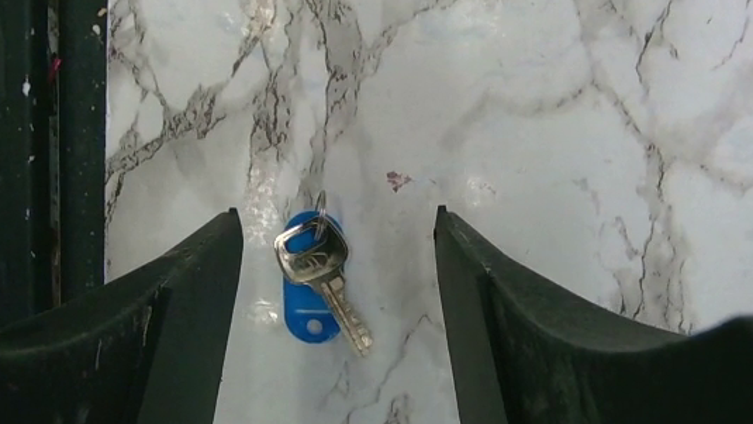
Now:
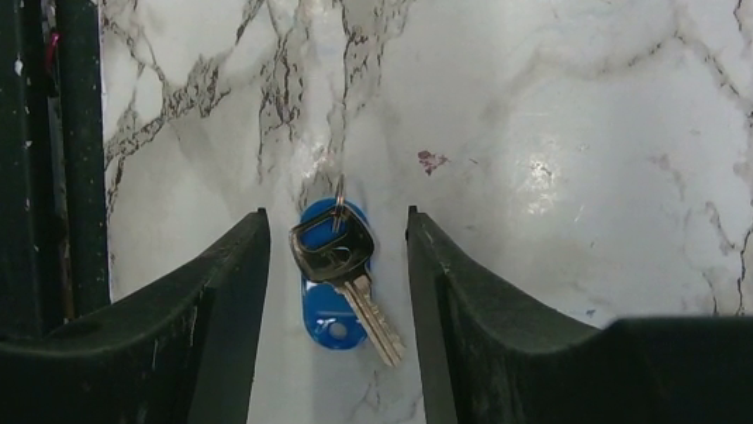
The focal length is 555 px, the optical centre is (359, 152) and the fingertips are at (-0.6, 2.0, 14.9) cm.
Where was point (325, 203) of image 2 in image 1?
[306, 215]
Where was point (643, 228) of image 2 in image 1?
[568, 237]
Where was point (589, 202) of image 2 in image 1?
[525, 215]
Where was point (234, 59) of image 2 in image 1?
[230, 89]
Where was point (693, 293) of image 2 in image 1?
[605, 290]
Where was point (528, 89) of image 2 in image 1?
[478, 123]
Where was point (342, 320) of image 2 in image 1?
[318, 317]
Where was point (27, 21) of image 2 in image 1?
[35, 47]
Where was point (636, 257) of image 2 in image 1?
[562, 260]
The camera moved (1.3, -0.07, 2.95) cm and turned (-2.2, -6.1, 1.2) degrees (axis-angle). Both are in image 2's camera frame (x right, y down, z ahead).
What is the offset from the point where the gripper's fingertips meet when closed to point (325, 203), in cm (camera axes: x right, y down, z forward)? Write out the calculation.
Same point in image 1: (306, 215)
Lens distortion: small
Without the rotation = (306, 215) rotated by (2.2, 6.1, -1.2) degrees = (366, 194)
Disparity in x = 366 - 325 = 41 px
Pixels from centre = 366 - 359 = 7 px
Depth = (focal length × move right - pixels from centre × move ahead) / disparity = (555 × 1.3 - 7 × 2.95) / 41 = (721.5 - 20.65) / 41 = 700.85 / 41 = 17.1 cm
Right of the camera = (x - centre x) × depth / focal length = (325 - 359) × 17.1 / 555 = -1.0 cm
Down from the camera = (y - centre y) × depth / focal length = (203 - 152) × 17.1 / 555 = 1.6 cm
From the fingertips = (right, down, depth) - fingertips = (-1.0, 1.6, 17.1) - (-0.6, 2.0, 14.9) = (-0.4, -0.4, 2.2) cm
Between the fingers? no
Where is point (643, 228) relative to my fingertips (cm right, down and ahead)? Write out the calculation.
Same point in image 1: (568, 237)
Lens distortion: small, but there's too little parallax to triangulate reliably
Depth ≈ 15.6 cm
Right of the camera = (x - centre x) × depth / focal length = (643 - 359) × 15.6 / 555 = 8.0 cm
Down from the camera = (y - centre y) × depth / focal length = (228 - 152) × 15.6 / 555 = 2.1 cm
From the fingertips = (right, down, depth) - fingertips = (8.0, 2.1, 15.6) - (-0.6, 2.0, 14.9) = (8.6, 0.1, 0.7) cm
Between the fingers? no
